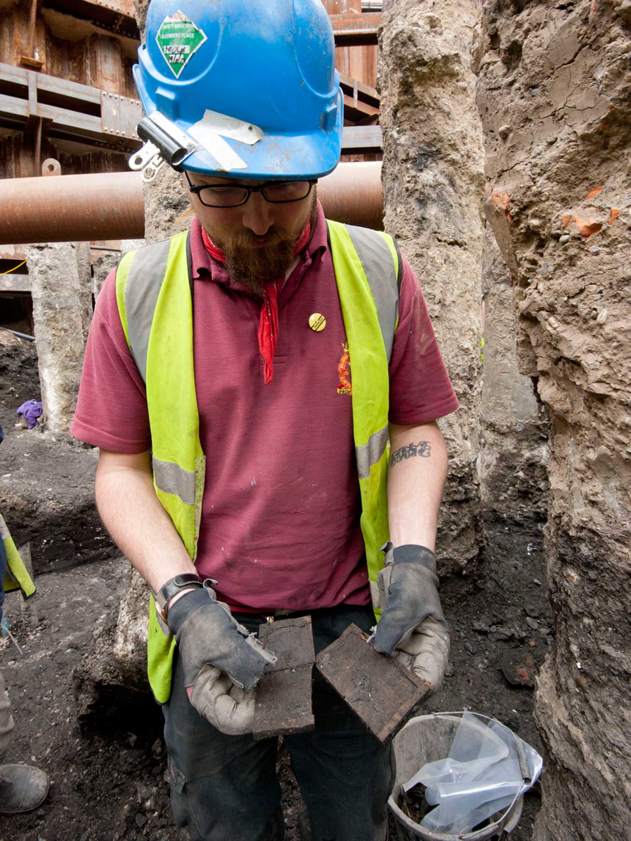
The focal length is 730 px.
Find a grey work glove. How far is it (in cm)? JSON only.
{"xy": [411, 612], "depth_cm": 84.7}
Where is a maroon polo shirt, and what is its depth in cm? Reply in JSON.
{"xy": [270, 426], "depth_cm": 89.5}
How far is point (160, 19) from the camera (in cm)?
80.3
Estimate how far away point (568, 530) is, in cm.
87.8
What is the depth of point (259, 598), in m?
0.932
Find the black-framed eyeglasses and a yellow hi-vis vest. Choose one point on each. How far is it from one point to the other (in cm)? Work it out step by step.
Black-framed eyeglasses: at (244, 191), depth ≈ 83.5 cm
Yellow hi-vis vest: at (177, 396), depth ≈ 88.0 cm
Difference in the image plane ≈ 24.9 cm
Depth difference = 88.0 − 83.5 = 4.5 cm
Total distance = √(difference in the image plane² + depth difference²) = √(24.9² + 4.5²) = 25.3 cm
